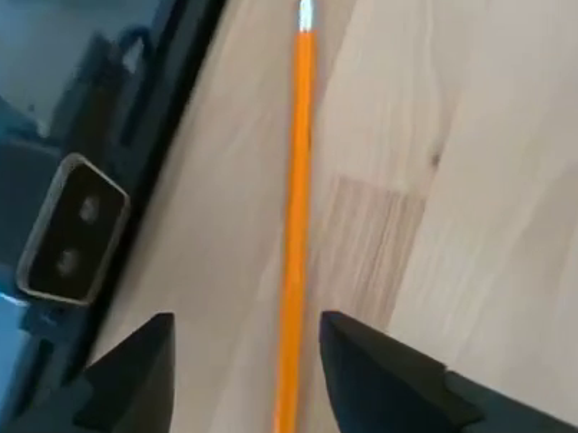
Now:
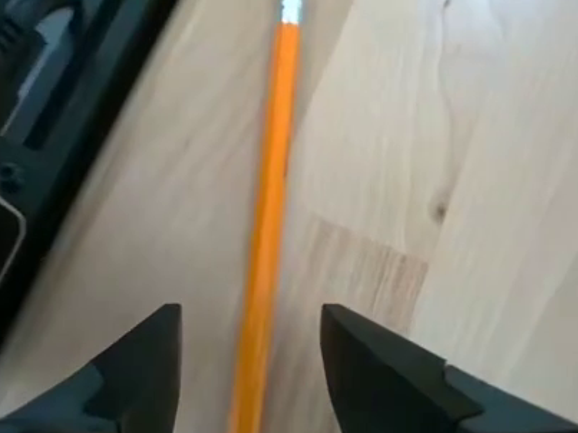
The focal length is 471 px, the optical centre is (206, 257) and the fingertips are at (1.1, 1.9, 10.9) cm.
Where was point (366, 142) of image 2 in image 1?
[373, 110]
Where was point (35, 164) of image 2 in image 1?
[129, 156]
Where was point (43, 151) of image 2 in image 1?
[133, 146]
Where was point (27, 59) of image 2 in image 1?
[119, 86]
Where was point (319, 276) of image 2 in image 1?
[340, 218]
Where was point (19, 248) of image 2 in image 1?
[125, 215]
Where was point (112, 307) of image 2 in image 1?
[191, 252]
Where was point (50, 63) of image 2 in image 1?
[132, 83]
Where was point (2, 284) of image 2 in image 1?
[116, 240]
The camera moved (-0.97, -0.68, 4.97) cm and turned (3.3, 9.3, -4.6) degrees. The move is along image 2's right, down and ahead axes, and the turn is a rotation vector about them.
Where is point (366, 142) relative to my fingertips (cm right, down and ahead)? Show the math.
Same point in image 1: (373, 110)
Lens distortion: small
Without the rotation = (373, 110) rotated by (-3.3, -9.3, 4.6) degrees = (299, 155)
Shift in x = 299 - 366 = -67 px
Pixels from centre = 299 - 206 = 93 px
Depth = (focal length · move right - pixels from centre · move ahead) / shift = (471 · (-0.97) - 93 · 4.97) / (-67) = (-456.87 - 462.21) / (-67) = -919.08 / (-67) = 13.7 cm
Right of the camera = (x - centre x) · depth / focal length = (366 - 206) · 13.7 / 471 = 4.7 cm
Down from the camera = (y - centre y) · depth / focal length = (142 - 257) · 13.7 / 471 = -3.3 cm
Offset = (right, down, depth) - fingertips = (4.7, -3.3, 13.7) - (1.1, 1.9, 10.9) = (3.6, -5.2, 2.8) cm
If I closed now, would that point be between the fingertips? no
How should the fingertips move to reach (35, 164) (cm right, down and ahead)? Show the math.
Same point in image 1: (129, 156)
Lens distortion: small
Without the rotation = (129, 156) rotated by (-3.3, -9.3, 4.6) degrees = (57, 172)
Shift in x = 57 - 35 = 22 px
Pixels from centre = 57 - 206 = -149 px
Depth = (focal length · move right - pixels from centre · move ahead) / shift = (471 · (-0.97) - (-149) · 4.97) / 22 = (-456.87 - (-740.53)) / 22 = 283.66 / 22 = 12.9 cm
Right of the camera = (x - centre x) · depth / focal length = (35 - 206) · 12.9 / 471 = -4.7 cm
Down from the camera = (y - centre y) · depth / focal length = (164 - 257) · 12.9 / 471 = -2.5 cm
Offset = (right, down, depth) - fingertips = (-4.7, -2.5, 12.9) - (1.1, 1.9, 10.9) = (-5.8, -4.4, 2.0) cm
If I closed now, would that point be between the fingertips? no
